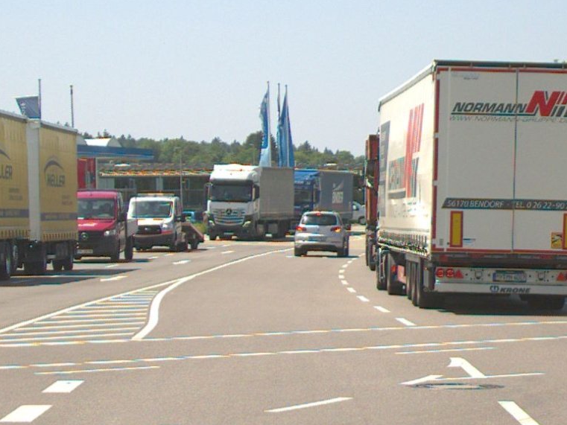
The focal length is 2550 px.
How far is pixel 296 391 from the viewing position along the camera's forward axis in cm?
2135

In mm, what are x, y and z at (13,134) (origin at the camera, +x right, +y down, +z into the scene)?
(-6177, -1774, 58361)

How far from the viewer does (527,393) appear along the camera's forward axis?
68.3ft

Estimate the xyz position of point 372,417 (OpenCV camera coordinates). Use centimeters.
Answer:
(66, 150, 1880)

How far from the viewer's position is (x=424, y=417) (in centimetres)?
1873

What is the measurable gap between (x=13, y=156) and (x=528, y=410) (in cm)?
3960

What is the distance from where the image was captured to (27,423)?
18251mm

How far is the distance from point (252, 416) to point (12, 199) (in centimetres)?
3932

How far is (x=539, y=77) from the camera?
128 ft

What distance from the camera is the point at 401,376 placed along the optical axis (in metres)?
23.4

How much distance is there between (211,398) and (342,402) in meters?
1.23

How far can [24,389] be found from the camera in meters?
21.6

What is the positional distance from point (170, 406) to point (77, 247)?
5000 centimetres

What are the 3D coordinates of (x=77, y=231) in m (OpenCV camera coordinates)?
(-5.53, 0.51, 68.63)

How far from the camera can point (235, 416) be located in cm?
1898

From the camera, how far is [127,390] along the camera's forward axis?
21.5m

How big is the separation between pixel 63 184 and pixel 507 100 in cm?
2897
